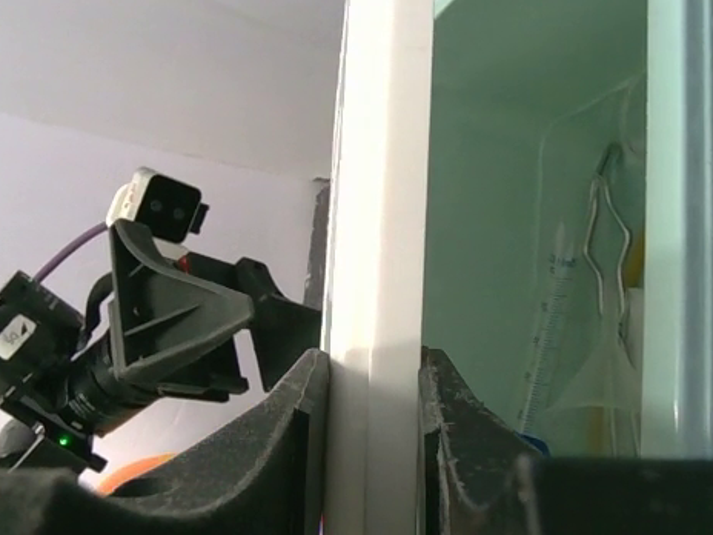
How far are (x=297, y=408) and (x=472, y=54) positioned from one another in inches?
10.27

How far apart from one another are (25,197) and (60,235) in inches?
2.51

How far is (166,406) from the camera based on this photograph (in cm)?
92.5

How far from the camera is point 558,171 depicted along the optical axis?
39.3 centimetres

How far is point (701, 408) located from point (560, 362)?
0.217 m

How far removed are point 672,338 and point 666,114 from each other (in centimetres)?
6.2

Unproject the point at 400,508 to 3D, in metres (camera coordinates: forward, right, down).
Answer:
(0.118, 0.008, 0.043)

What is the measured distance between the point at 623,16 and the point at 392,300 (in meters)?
0.218

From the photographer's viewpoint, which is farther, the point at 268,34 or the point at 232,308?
the point at 268,34

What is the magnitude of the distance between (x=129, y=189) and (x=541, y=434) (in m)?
0.302

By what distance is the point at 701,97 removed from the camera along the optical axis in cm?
17.5

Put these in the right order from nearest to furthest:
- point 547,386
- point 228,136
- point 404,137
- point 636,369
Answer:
1. point 404,137
2. point 636,369
3. point 547,386
4. point 228,136

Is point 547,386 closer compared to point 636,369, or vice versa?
point 636,369

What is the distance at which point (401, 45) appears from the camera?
0.439ft

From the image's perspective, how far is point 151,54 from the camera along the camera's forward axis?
68.8 centimetres

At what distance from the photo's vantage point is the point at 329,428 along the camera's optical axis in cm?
12.6

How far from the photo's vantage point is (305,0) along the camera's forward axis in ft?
1.793

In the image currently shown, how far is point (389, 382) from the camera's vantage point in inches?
4.85

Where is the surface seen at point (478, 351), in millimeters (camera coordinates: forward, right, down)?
(364, 68, 46)

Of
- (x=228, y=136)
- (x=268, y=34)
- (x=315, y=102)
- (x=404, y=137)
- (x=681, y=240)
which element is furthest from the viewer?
(x=228, y=136)

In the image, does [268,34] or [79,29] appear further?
[79,29]

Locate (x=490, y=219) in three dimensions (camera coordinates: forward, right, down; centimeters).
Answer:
(38.0, 7.8, -2.8)

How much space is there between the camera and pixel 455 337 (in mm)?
359
